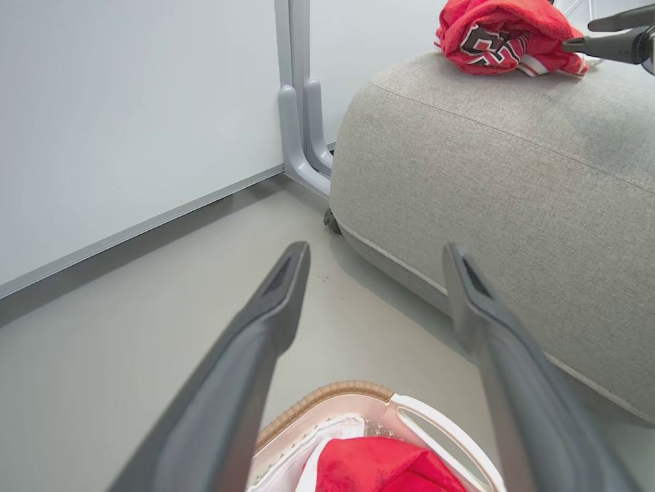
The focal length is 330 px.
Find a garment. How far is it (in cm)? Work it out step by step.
Pixel: (361, 463)
Endpoints: (306, 464), (443, 464)
Size in the image = 443 - 306 = 137 px
Real size: about 13.7 cm
Distance from the camera = focal length * real size / size in the image = 330 * 13.7 / 137 = 33.0 cm
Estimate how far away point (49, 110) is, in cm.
41.3
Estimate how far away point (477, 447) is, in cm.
28.9
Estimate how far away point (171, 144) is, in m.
0.56
